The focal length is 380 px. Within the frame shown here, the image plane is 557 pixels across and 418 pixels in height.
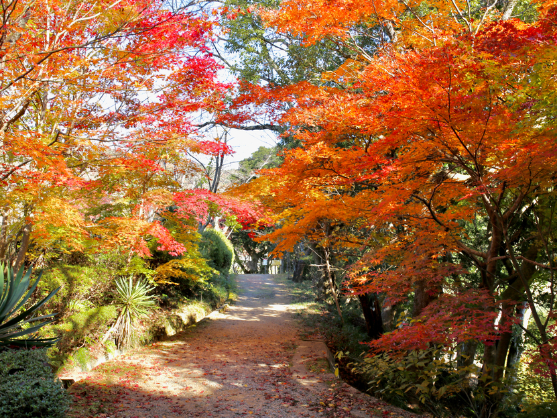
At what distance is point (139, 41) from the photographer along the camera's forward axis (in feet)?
20.3

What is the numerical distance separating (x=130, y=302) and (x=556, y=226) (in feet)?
25.7

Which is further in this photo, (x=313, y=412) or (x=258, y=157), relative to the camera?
(x=258, y=157)

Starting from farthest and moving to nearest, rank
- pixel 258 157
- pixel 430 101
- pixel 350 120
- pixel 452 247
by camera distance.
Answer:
pixel 258 157 → pixel 350 120 → pixel 452 247 → pixel 430 101

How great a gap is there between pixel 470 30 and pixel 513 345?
852 cm

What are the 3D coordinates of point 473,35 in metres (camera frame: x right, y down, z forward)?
(3.19, -2.84, 6.20)

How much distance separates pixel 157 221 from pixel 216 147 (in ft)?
6.96

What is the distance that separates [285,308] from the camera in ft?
50.5

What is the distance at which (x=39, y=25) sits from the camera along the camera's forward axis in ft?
19.3

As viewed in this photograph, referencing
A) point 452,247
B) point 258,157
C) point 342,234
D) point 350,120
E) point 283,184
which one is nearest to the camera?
point 452,247

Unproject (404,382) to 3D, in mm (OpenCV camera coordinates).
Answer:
(1788, 2466, 5367)

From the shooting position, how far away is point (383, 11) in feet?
24.8

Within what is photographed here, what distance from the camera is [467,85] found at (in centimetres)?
478

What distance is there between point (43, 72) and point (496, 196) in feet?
25.5

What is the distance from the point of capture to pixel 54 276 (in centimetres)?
661

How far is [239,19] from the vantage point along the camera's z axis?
11.4m

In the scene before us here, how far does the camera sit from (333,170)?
642cm

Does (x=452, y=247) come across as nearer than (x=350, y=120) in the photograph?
Yes

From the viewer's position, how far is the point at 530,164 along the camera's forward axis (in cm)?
383

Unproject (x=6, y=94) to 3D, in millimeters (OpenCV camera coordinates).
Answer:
(-4199, -1757, 5726)

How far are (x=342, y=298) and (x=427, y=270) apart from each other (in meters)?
9.82

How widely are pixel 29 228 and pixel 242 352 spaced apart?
5022 millimetres
